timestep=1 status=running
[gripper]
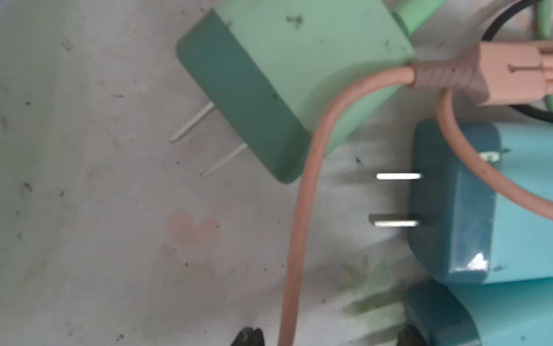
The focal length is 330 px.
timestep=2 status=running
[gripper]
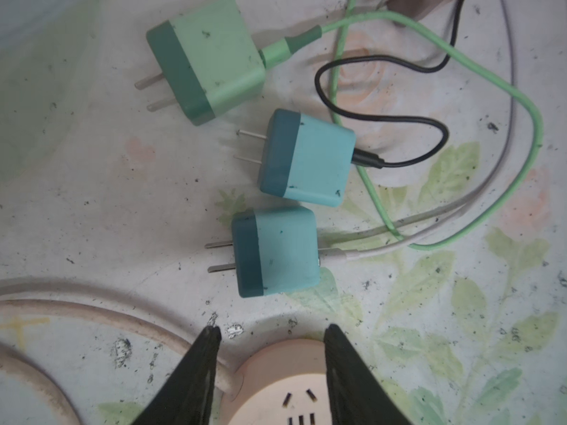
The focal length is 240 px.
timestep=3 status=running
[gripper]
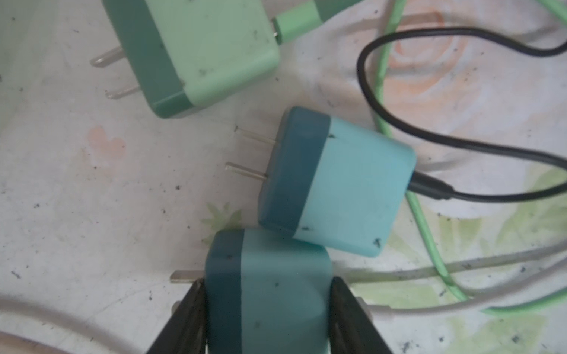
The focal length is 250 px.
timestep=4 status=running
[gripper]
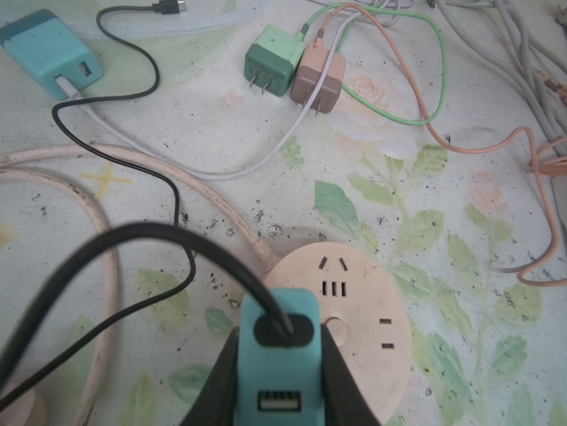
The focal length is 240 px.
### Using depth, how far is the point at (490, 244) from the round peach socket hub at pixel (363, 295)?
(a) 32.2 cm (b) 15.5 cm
(b) 15.5 cm

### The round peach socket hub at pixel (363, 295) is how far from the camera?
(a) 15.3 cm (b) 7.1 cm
(a) 15.3 cm

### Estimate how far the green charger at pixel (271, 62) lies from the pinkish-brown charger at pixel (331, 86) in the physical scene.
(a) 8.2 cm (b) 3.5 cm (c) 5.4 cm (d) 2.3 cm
(c) 5.4 cm

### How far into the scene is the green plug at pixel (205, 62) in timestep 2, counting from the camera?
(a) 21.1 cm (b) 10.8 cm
(b) 10.8 cm

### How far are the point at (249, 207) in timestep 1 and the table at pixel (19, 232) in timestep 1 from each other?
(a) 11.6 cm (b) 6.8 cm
(b) 6.8 cm

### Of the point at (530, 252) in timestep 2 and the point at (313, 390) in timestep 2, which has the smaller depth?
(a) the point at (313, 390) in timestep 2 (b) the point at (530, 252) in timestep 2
(a) the point at (313, 390) in timestep 2

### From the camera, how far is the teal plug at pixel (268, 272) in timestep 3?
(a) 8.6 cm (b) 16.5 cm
(a) 8.6 cm

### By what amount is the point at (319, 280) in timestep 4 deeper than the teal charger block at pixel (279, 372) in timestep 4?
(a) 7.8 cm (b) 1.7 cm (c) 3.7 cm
(a) 7.8 cm

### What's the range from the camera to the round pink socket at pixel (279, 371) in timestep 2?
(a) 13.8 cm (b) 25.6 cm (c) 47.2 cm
(a) 13.8 cm

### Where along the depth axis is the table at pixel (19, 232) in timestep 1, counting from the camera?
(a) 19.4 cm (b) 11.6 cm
(b) 11.6 cm

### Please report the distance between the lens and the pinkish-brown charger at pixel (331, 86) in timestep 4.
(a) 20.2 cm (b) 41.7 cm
(a) 20.2 cm

